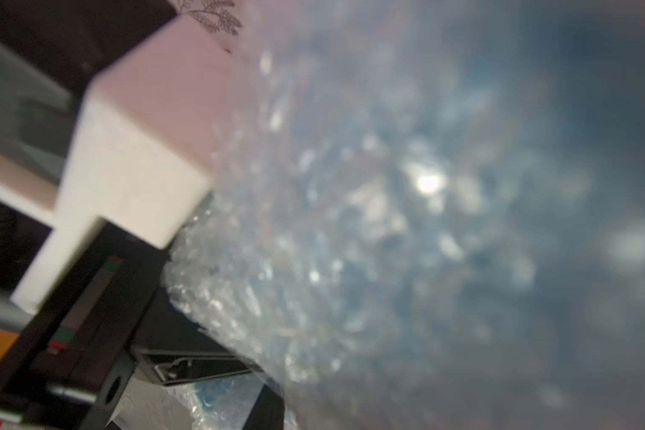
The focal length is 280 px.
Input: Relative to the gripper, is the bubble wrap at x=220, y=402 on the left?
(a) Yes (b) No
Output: a
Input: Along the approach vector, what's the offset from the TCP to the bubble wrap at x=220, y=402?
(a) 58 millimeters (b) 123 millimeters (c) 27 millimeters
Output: c
